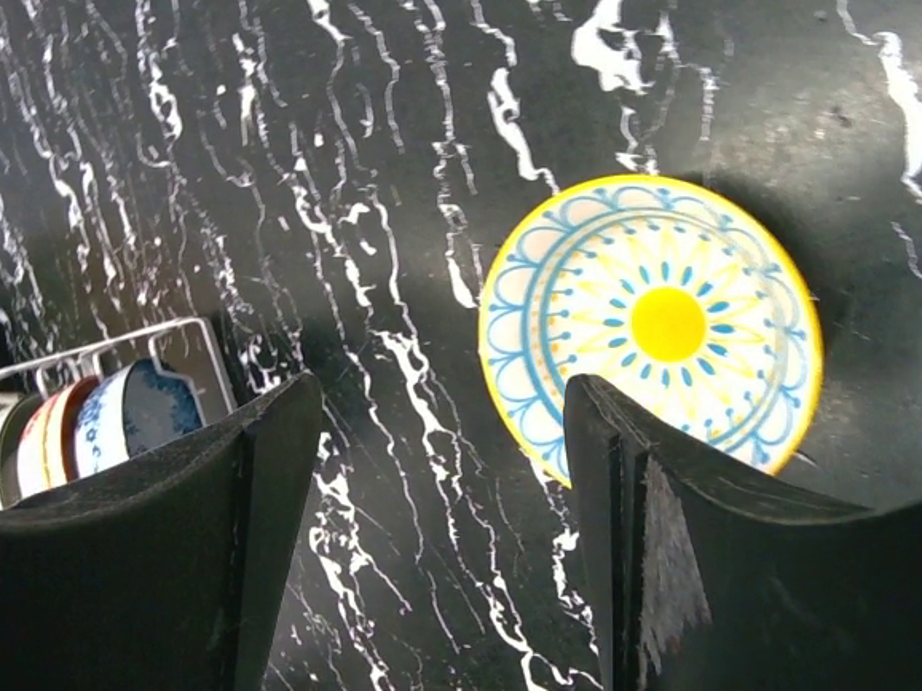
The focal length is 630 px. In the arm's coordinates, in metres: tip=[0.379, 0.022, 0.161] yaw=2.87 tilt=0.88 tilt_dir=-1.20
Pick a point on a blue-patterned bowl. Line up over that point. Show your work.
Blue-patterned bowl: at (144, 407)
Where the gripper would land: (640, 297)
Offset right in the picture ≈ -0.322 m
Offset up in the picture ≈ -0.106 m
Picture right, in the arm's axes = (cos(yaw), sin(yaw)) = (cos(2.87), sin(2.87)) = (-0.963, 0.268)
Picture up, in the arm's axes = (-sin(yaw), cos(yaw)) = (-0.268, -0.963)
Move = offset right * picture right + offset up * picture up = -0.322 * (-0.963, 0.268) + (-0.106) * (-0.268, -0.963) = (0.338, 0.016) m
Target = tip + move = (0.379, 0.022) + (0.338, 0.016) = (0.717, 0.038) m
Length of the move = sqrt(0.338^2 + 0.016^2) = 0.338 m
Lined up before the move (within 0.02 m)? 0.338 >= 0.02, so no
